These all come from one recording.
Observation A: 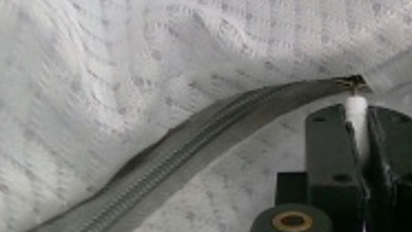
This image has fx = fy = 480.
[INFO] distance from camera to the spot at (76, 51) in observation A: 11.5 cm
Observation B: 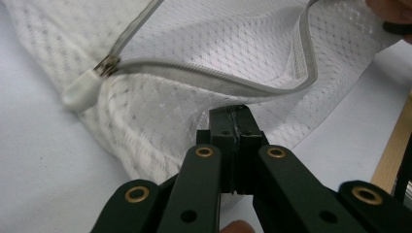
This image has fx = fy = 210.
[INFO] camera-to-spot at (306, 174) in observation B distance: 6.1 cm
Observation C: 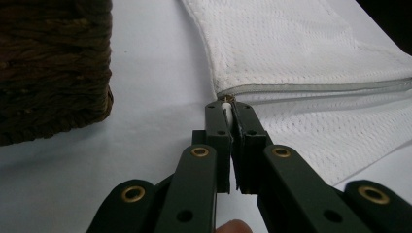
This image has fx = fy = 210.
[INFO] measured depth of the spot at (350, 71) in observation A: 11.8 cm
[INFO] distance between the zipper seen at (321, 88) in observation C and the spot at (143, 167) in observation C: 16.1 cm
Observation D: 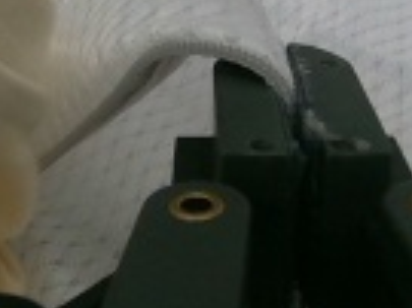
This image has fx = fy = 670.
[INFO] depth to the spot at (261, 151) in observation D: 8.1 cm
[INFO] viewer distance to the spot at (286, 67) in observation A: 12.6 cm
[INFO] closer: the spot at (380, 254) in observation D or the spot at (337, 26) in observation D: the spot at (380, 254) in observation D
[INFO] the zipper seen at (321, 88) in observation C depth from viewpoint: 18.2 cm
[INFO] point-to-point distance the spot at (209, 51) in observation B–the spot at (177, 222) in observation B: 12.2 cm
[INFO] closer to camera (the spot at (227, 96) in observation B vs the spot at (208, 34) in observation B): the spot at (227, 96) in observation B
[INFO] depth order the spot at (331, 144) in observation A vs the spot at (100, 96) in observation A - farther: the spot at (100, 96) in observation A
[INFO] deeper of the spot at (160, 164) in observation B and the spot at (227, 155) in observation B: the spot at (160, 164) in observation B
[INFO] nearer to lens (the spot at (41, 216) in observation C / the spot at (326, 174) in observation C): the spot at (41, 216) in observation C
